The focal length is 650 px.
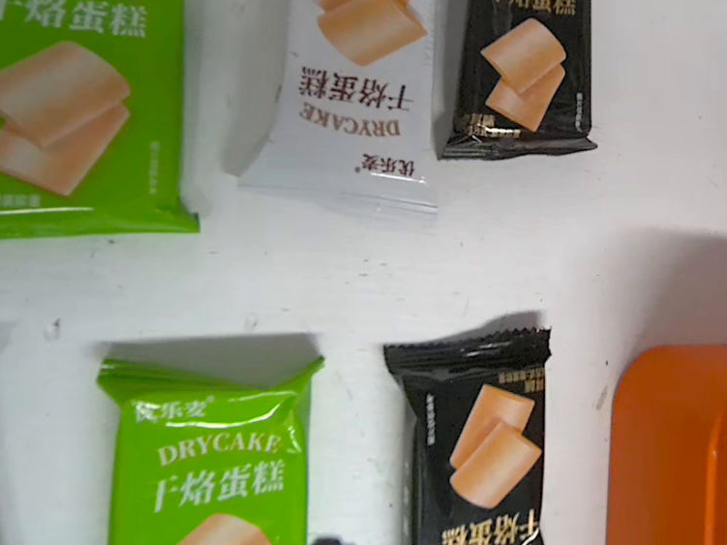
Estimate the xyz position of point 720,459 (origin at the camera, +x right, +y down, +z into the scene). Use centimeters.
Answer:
(9.7, 5.0, 16.7)

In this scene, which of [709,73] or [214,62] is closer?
[214,62]

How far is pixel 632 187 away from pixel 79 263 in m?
0.167

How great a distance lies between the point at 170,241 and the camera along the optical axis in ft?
0.644

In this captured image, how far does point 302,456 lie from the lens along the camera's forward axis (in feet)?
0.624

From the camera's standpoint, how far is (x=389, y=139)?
0.190m

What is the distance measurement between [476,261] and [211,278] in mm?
76

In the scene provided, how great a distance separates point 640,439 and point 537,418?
36mm

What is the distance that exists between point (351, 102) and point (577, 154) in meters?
0.082

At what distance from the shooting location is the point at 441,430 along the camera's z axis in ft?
0.644

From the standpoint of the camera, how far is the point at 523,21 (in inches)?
7.57

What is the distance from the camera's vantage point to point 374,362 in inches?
8.17

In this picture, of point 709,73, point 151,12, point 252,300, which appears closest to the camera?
point 151,12

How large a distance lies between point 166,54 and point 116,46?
0.010 m

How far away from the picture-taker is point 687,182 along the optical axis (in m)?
0.225

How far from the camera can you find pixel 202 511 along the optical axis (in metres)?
0.186

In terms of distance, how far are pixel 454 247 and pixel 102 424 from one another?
0.328ft

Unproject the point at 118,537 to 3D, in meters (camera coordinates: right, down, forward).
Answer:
(-0.052, 0.056, 0.183)

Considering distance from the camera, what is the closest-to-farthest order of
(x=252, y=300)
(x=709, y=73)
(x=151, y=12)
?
1. (x=151, y=12)
2. (x=252, y=300)
3. (x=709, y=73)

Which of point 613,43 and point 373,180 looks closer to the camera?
point 373,180

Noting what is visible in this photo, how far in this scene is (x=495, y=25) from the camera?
0.624 feet

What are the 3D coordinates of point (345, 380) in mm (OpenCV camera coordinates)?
(-3, 29, 206)

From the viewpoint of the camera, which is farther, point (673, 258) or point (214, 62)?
point (673, 258)
